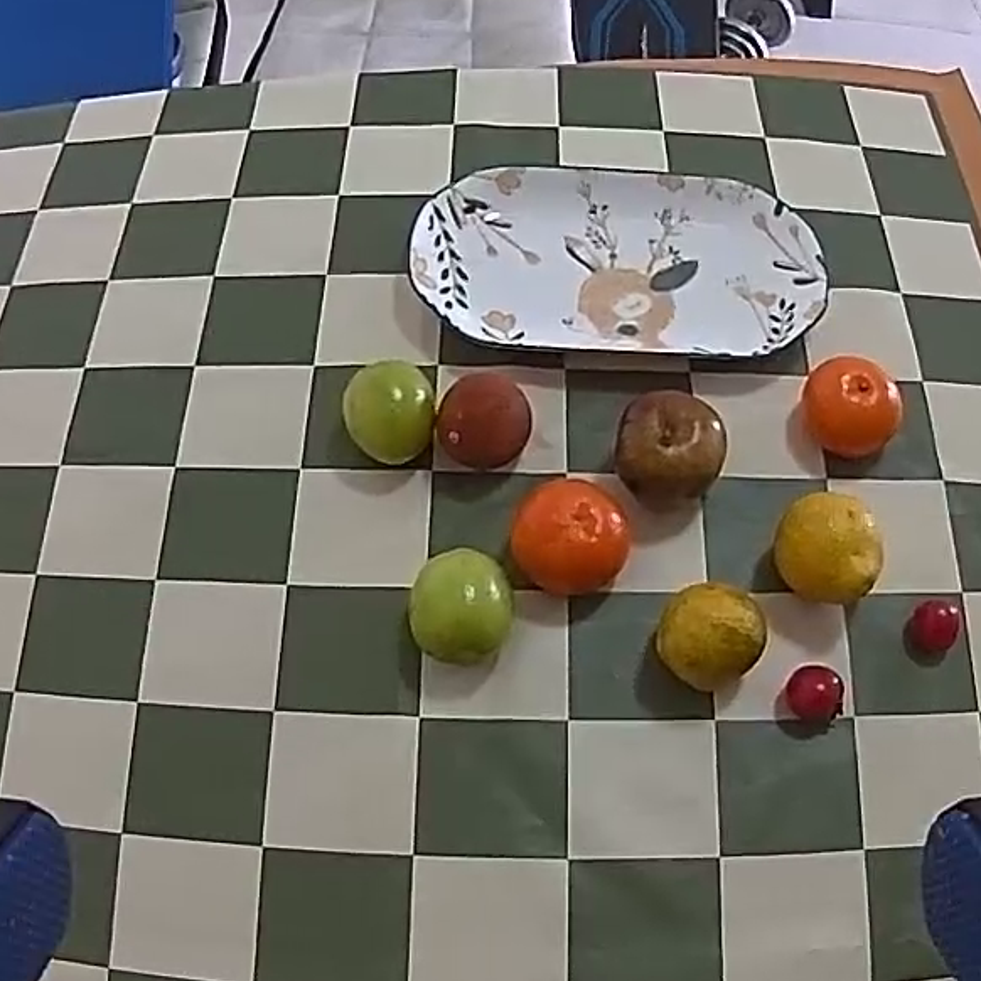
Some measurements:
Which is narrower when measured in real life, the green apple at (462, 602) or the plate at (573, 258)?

the green apple

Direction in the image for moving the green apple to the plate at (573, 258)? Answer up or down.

up

